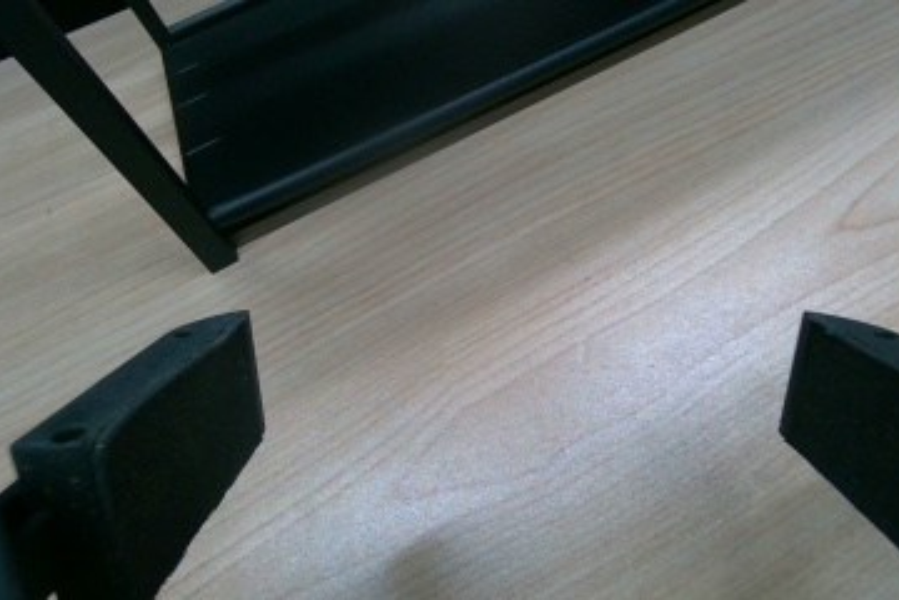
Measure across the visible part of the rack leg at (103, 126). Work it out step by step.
Actual size: about 1.4 cm
Edge pixels: (90, 139), (123, 108)
Size in pixels = sqrt((123 - 90)^2 + (139 - 108)^2) = 45 px
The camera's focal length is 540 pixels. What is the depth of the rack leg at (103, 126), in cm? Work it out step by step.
Distance = focal length * actual size / size in pixels = 540 * 1.4 / 45 = 16.8 cm
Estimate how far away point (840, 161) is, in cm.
18.5
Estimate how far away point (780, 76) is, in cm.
21.8
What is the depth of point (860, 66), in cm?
21.1
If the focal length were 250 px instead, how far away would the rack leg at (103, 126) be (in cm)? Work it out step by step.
Distance = focal length * actual size / size in pixels = 250 * 1.4 / 45 = 7.8 cm
